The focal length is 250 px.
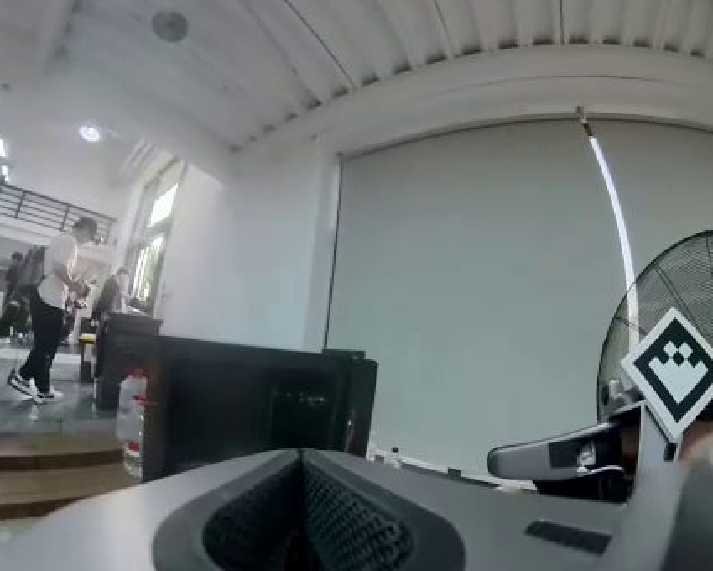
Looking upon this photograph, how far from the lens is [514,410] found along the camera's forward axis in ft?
4.154

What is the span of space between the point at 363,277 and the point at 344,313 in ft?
0.977

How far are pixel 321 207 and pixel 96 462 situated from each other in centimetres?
267.9

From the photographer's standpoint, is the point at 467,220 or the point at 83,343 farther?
the point at 83,343

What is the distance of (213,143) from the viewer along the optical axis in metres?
2.616

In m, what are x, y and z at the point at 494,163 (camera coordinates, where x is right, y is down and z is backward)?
(0.998, -0.882, -1.737)

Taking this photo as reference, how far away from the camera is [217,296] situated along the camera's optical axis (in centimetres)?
235.3

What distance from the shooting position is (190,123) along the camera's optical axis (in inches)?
90.36

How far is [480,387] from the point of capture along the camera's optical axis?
1383mm

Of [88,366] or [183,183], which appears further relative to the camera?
[183,183]

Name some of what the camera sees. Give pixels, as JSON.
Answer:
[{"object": "fridge", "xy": [252, 400]}]

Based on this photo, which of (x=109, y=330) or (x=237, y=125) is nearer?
(x=109, y=330)

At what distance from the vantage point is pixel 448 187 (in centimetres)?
184.3

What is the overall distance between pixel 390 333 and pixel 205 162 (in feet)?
9.252

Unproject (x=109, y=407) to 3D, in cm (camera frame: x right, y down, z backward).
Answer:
(-237.4, 112.7, -155.9)

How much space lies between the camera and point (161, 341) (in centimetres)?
36.0

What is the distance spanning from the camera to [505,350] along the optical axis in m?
1.391

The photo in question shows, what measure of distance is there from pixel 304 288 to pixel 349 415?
144.1 centimetres
